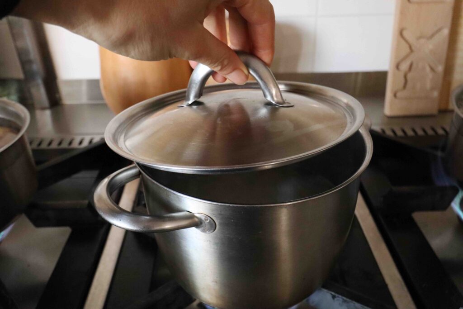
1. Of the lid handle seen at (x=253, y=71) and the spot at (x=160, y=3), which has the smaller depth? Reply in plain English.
The nearer to the camera, of the lid handle seen at (x=253, y=71) and the spot at (x=160, y=3), is the spot at (x=160, y=3).
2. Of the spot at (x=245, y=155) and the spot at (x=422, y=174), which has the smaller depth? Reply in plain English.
The nearer to the camera, of the spot at (x=245, y=155) and the spot at (x=422, y=174), is the spot at (x=245, y=155).
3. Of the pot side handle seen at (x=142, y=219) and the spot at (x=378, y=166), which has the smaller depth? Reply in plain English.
The nearer to the camera, of the pot side handle seen at (x=142, y=219) and the spot at (x=378, y=166), is the pot side handle seen at (x=142, y=219).
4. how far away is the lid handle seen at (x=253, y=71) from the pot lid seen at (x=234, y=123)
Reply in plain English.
The actual distance between the pot lid seen at (x=234, y=123) and the lid handle seen at (x=253, y=71) is close to 4.9 centimetres.
